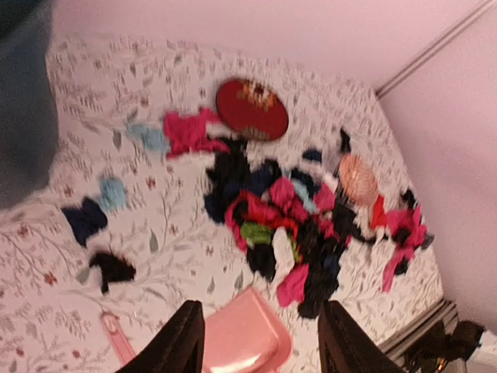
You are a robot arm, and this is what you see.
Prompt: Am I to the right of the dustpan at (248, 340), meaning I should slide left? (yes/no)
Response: Yes.

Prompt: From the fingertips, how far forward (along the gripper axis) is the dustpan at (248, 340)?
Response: 162 mm ahead.

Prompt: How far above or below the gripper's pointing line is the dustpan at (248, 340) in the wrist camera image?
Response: Shift 299 mm down to line up.

